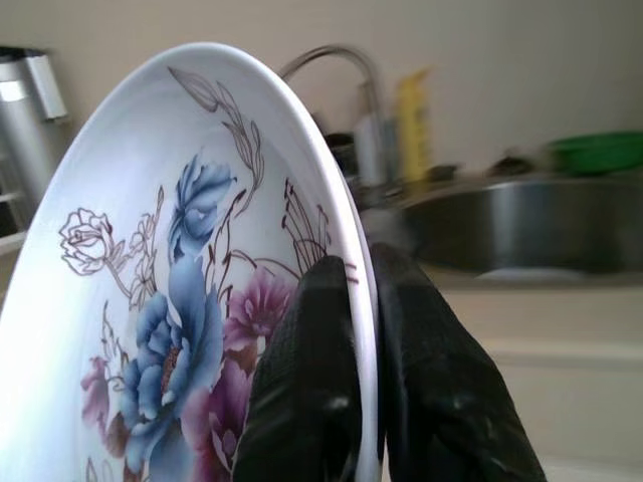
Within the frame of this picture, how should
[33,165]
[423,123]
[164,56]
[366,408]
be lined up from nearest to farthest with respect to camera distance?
[366,408]
[164,56]
[423,123]
[33,165]

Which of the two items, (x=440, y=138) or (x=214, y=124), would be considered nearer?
(x=214, y=124)

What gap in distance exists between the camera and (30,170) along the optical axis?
0.970 meters

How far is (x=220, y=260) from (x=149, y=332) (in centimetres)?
5.1

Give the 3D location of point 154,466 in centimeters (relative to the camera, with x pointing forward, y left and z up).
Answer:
(14.2, 5.9, -8.2)

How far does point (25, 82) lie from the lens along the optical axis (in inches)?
37.59

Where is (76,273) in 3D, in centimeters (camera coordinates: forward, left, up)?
(19.2, 11.6, -1.9)

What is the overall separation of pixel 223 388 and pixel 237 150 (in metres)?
0.079

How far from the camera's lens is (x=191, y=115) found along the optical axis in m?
0.152

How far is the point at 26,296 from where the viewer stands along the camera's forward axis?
7.42 inches

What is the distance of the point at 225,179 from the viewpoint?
5.77 inches

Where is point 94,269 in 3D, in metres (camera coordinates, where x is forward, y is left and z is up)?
(0.191, 0.107, -0.017)

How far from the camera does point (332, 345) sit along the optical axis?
2.45 inches

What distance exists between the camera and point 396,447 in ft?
0.205

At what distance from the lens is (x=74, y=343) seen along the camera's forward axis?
0.186 meters

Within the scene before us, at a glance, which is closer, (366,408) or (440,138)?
(366,408)

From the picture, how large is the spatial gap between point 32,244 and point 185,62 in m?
0.123

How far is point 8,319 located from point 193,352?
0.346 ft

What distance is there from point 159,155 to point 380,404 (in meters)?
0.143

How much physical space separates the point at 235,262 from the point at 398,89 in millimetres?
705

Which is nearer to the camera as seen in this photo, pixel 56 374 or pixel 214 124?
pixel 214 124

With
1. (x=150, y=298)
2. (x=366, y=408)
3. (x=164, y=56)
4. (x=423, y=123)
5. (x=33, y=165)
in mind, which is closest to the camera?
(x=366, y=408)

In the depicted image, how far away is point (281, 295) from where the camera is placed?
11.9 cm
